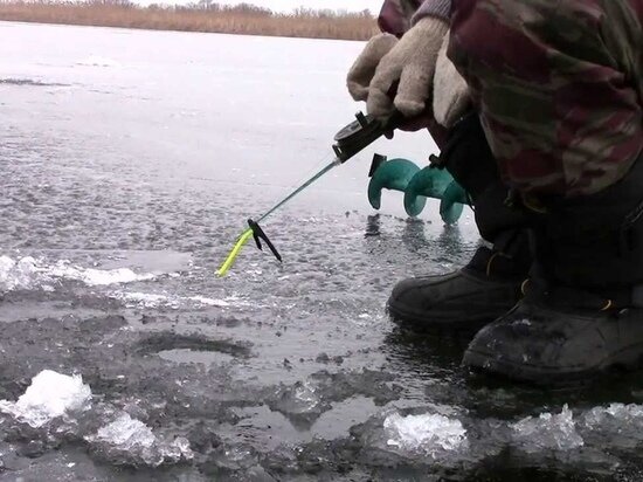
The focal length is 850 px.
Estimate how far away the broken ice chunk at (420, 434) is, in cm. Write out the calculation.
Opposite edges: (384, 434), (466, 434)
True span ≈ 11.7 cm
Span in the image = 466 - 384 = 82 px
Distance from the camera = focal length × true span / span in the image = 850 × 11.7 / 82 = 121.3 cm
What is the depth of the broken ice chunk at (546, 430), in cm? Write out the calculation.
Opposite edges: (513, 440), (576, 421)
True span ≈ 9.6 cm
Span in the image = √((576 - 513)² + (440 - 421)²) = 66 px
Distance from the camera = focal length × true span / span in the image = 850 × 9.6 / 66 = 123.6 cm
